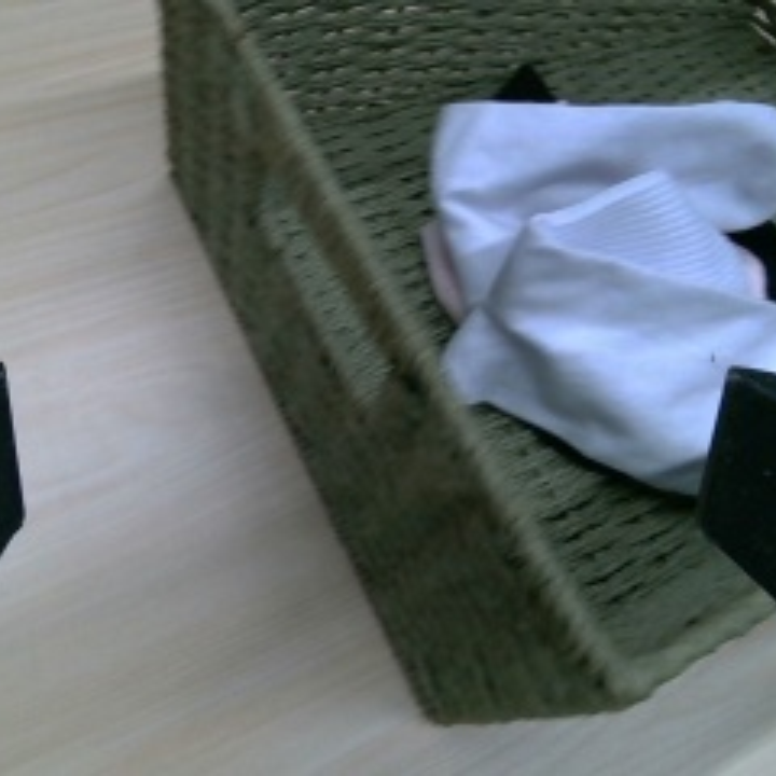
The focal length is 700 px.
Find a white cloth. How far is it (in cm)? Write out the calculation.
Location: (593, 198)
Edge pixels: (633, 108), (633, 476)
Apparent span = 476 − 108 = 368 px
Physical span ≈ 14.0 cm
Distance = focal length × physical span ÷ apparent span = 700 × 14.0 ÷ 368 = 26.6 cm
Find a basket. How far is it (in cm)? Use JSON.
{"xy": [554, 590], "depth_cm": 14.0}
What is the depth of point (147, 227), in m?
0.31
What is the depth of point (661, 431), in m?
0.26
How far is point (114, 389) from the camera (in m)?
0.27
